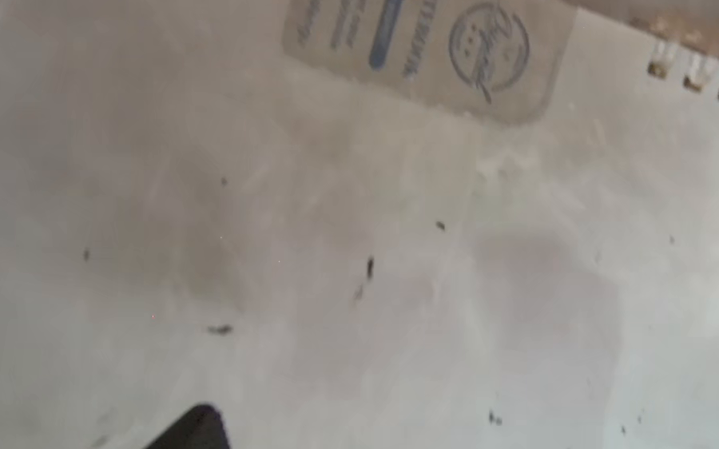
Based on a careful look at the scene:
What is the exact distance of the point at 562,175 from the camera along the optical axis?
0.419 feet

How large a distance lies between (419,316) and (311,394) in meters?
0.03

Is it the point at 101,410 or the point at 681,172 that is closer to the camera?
the point at 681,172

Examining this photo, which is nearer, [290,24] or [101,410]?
[290,24]

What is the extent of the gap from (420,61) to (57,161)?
8.3cm

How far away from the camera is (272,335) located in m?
0.14

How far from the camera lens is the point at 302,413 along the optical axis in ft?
0.47

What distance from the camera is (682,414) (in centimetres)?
13.7

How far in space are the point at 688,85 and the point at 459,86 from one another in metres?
0.06

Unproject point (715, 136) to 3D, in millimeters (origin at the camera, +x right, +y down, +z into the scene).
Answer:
(93, -21, 122)

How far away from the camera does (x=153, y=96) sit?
13.2cm

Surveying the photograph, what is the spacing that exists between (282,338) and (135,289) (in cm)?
3.4

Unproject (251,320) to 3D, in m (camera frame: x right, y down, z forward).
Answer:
(-0.023, 0.020, 0.140)

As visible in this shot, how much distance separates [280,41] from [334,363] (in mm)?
73

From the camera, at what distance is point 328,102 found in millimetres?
129

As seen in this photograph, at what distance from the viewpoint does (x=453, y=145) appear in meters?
0.13

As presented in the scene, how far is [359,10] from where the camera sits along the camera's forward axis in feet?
0.41

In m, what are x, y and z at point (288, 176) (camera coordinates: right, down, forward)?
(-0.015, -0.012, 0.133)

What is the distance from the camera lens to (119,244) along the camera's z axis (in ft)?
0.46

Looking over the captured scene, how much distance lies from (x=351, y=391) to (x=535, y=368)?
46 millimetres
